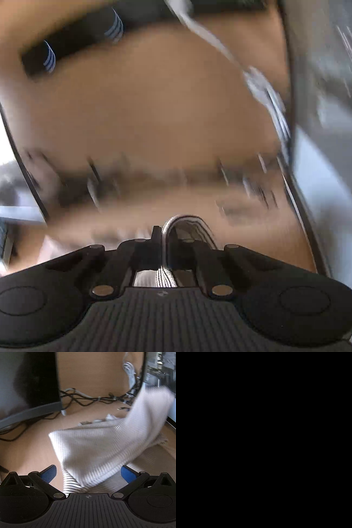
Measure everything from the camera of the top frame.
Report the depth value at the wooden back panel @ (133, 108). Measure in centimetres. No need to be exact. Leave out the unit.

35

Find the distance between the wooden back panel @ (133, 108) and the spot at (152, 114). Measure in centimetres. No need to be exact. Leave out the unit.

4

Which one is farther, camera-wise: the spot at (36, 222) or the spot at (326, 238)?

spot at (36, 222)

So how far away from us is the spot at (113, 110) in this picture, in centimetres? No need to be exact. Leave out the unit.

35

